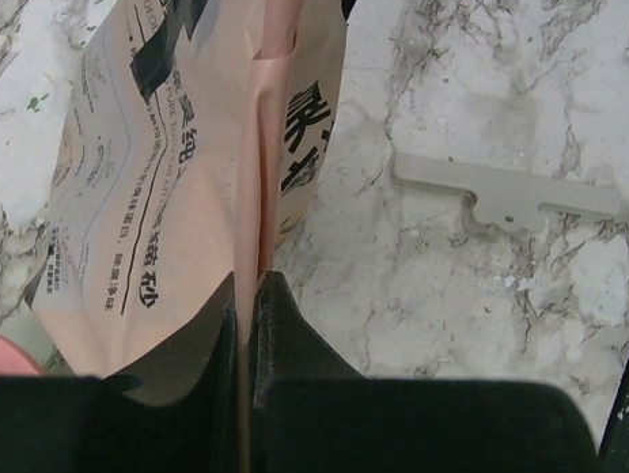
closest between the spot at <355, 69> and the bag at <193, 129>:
The bag at <193, 129>
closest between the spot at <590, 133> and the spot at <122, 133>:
The spot at <122, 133>
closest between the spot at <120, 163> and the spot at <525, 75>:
The spot at <120, 163>
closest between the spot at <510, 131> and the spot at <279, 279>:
The spot at <279, 279>
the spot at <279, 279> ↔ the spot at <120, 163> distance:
11.0cm
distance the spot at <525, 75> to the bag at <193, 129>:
29.4cm
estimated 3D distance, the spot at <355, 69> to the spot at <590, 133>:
16.8cm
